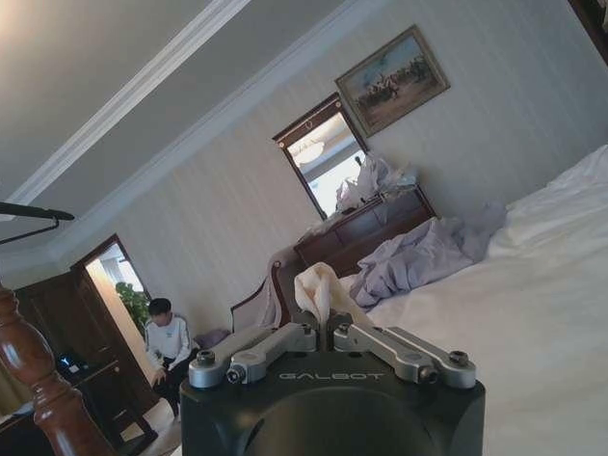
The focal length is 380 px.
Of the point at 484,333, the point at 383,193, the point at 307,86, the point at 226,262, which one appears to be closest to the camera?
the point at 484,333

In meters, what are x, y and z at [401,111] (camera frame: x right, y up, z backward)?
(0.853, 1.024, -3.319)

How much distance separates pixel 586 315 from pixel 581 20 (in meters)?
3.335

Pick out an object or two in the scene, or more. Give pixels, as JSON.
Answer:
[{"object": "fabric", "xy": [319, 288]}]

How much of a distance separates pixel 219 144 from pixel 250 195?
62.8 centimetres

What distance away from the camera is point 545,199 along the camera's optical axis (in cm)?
121.5

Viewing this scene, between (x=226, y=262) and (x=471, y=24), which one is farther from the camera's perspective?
(x=226, y=262)

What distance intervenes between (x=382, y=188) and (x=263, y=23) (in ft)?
5.229

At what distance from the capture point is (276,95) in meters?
3.668

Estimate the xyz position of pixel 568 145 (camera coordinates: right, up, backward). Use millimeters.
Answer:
(2073, 652, -2966)

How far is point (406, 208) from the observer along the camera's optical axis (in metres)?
2.944

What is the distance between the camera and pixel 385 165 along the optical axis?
301.4cm

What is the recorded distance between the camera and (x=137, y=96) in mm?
2987

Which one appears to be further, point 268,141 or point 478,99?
point 268,141

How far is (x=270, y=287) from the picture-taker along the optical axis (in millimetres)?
3161

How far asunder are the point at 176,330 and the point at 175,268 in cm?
83.1

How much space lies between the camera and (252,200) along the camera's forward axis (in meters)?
3.885

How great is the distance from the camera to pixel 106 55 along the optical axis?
2557 millimetres
